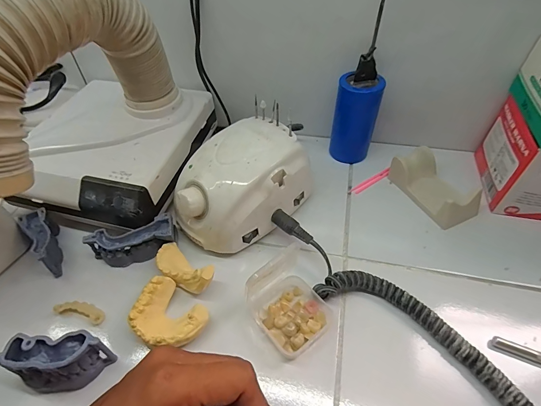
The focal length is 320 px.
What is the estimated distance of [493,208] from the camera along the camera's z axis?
1.172ft

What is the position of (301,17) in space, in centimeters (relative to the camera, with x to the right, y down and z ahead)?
(4.2, -26.3, 45.6)

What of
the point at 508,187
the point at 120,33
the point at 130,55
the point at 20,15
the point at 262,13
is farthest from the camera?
the point at 262,13

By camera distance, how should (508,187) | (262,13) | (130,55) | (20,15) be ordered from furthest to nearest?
(262,13) > (508,187) > (130,55) > (20,15)

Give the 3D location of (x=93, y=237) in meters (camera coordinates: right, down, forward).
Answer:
(-0.178, 0.034, 0.307)

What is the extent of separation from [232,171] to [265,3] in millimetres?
263

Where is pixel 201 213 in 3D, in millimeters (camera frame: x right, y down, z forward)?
(-69, 10, 310)

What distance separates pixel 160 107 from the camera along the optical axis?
0.365m

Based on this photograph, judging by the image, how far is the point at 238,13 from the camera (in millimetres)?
411

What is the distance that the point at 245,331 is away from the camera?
0.921 ft

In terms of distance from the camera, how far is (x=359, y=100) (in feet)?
1.194

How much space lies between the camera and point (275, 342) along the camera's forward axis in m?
0.268

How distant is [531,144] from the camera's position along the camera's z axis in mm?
308

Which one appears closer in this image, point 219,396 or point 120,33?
point 219,396

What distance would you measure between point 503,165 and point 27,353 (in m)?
0.465

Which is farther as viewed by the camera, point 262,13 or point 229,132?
point 262,13

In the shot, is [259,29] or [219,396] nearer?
[219,396]

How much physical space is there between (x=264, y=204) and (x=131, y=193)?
0.131 metres

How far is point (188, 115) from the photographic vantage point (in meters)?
0.383

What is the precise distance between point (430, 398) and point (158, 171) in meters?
0.319

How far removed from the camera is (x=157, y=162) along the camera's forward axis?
333 millimetres

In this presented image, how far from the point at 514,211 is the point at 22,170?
0.443 m

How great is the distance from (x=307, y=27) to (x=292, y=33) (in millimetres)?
24
